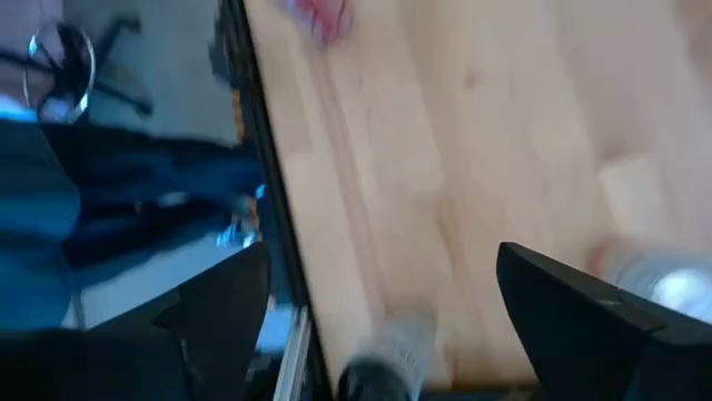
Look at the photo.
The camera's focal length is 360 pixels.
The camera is 400 millimetres above the table.
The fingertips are 293 millimetres off the table.
